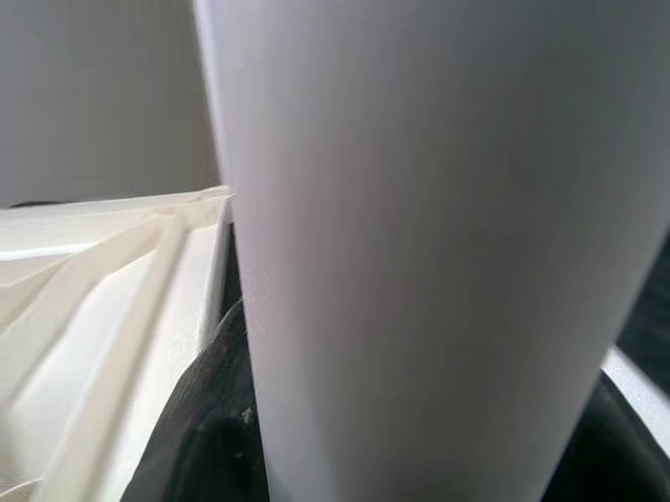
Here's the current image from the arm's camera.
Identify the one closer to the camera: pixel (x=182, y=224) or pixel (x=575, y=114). Pixel (x=575, y=114).
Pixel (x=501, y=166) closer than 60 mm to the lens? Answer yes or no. Yes.
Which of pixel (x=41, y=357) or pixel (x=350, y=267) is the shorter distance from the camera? Pixel (x=350, y=267).
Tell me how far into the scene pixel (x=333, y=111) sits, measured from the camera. Approx. 42 mm.
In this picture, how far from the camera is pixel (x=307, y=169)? Approx. 45 mm.
